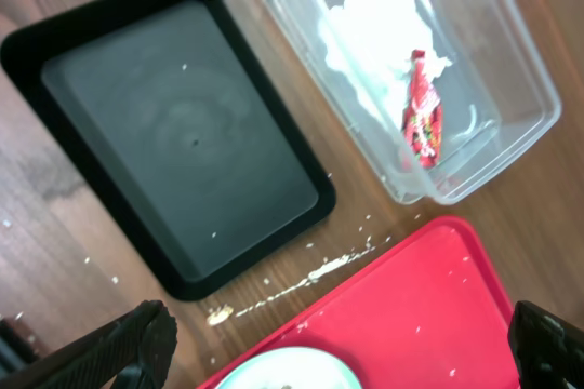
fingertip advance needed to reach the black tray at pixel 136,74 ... 289 mm
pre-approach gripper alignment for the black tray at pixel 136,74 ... Left: 202 mm, then up: 29 mm
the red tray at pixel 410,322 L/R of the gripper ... Right
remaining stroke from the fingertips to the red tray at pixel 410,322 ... 247 mm
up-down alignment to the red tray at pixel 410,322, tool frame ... Down: 258 mm
